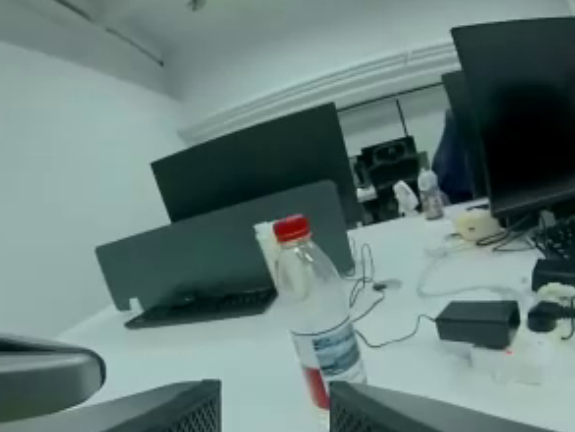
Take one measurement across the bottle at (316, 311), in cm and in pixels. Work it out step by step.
Real size ≈ 5.4 cm
Opposite edges: (289, 319), (345, 303)
Size in pixels = √((345 − 289)² + (319 − 303)²) = 58 px
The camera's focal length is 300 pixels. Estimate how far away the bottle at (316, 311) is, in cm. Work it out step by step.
Depth = focal length × real size / size in pixels = 300 × 5.4 / 58 = 27.9 cm
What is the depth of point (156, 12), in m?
2.59
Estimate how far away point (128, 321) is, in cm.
81.6
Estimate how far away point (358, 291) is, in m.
0.64
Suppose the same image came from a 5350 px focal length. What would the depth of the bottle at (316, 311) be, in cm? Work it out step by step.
Depth = focal length × real size / size in pixels = 5350 × 5.4 / 58 = 498.1 cm
